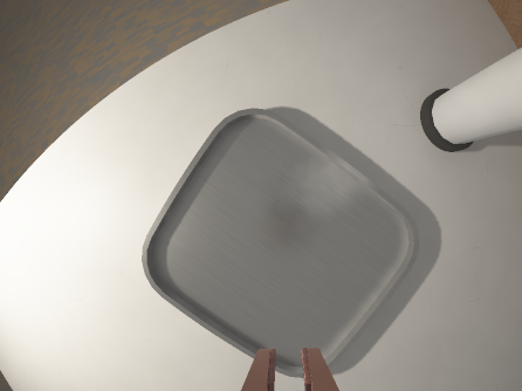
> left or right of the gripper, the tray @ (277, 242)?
left
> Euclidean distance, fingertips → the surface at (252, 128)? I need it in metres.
0.277
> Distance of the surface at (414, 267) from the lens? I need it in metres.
0.358
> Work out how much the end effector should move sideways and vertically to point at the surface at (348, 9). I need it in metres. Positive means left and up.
(-0.088, 0.346)
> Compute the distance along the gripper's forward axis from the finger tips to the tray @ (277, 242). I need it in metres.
0.224
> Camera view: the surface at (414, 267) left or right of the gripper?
right
